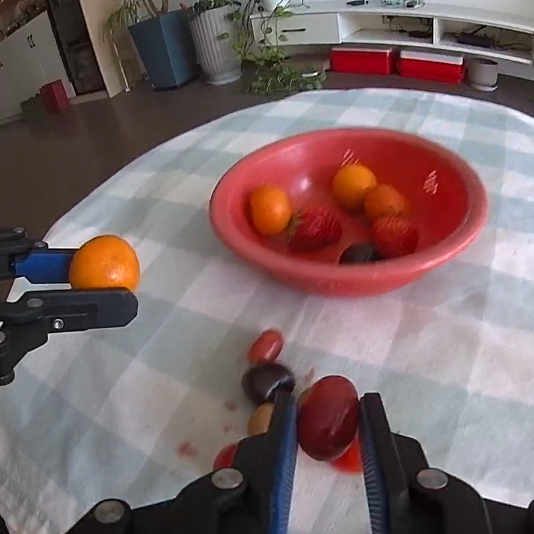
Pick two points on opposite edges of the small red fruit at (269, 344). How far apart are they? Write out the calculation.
Physical span: about 2.6 cm
Edges: (251, 363), (281, 333)
Apparent span = sqrt((281 - 251)^2 + (363 - 333)^2) = 42 px
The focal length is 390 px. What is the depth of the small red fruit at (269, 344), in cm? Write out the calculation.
Depth = focal length * physical span / apparent span = 390 * 2.6 / 42 = 24.1 cm
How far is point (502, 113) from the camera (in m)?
0.464
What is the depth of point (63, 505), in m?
0.178
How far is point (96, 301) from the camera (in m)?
0.147
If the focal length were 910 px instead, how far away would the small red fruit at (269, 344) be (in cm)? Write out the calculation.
Depth = focal length * physical span / apparent span = 910 * 2.6 / 42 = 56.3 cm
